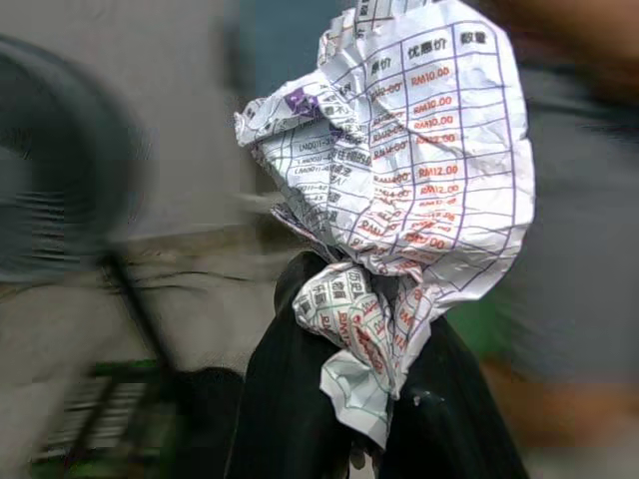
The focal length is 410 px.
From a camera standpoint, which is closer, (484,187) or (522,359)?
(484,187)

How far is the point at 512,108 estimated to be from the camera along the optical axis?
0.063 m

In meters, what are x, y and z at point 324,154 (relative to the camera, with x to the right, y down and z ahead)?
(0.001, -0.015, 0.075)

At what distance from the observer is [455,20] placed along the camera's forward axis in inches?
2.51

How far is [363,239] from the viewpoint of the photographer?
2.56 inches

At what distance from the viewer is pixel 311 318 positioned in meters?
0.063

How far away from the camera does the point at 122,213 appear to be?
43.3cm

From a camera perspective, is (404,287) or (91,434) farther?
(91,434)

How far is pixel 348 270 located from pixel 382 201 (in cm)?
1.3

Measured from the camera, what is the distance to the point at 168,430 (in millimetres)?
816

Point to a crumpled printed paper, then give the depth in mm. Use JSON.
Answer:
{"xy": [398, 180], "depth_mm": 69}

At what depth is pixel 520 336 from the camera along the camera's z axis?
44.1 centimetres

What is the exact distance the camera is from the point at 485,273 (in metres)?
0.064

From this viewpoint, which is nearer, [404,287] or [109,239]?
[404,287]

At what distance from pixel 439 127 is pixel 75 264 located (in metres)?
0.476

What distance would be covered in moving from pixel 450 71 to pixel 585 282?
1.375 ft

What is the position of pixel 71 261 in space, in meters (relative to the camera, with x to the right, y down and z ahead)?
(-0.272, 0.028, 0.442)
